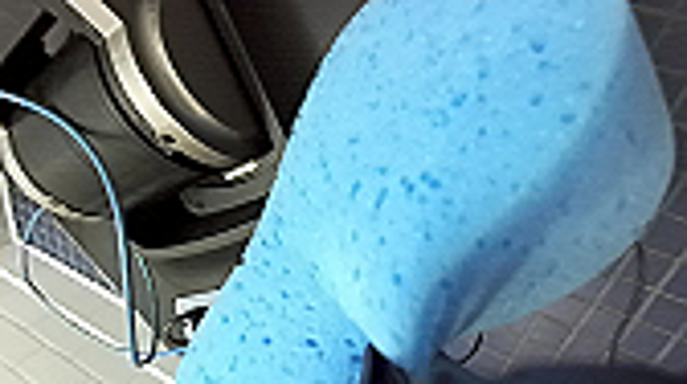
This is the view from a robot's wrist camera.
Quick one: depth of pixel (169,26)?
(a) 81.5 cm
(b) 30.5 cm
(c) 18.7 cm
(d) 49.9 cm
c
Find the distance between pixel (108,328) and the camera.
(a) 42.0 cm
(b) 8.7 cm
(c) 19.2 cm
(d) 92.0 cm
d
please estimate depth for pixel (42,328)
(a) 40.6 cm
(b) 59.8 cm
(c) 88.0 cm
c
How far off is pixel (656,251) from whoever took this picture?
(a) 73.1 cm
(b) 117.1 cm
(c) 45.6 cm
c
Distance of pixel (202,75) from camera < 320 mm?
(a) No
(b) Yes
b
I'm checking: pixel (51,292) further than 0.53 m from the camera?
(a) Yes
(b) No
a
